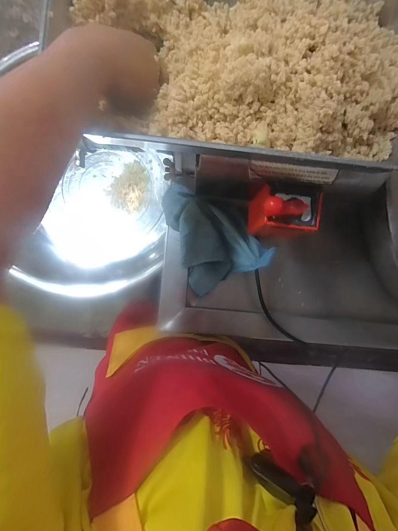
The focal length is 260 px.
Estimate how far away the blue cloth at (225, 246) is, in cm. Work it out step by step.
Edges: (171, 182), (218, 284)
Real span ≈ 20.7 cm
Apparent span = √((218 − 171)² + (284 − 182)²) = 112 px
Depth = focal length × real span ÷ apparent span = 260 × 20.7 ÷ 112 = 48.1 cm
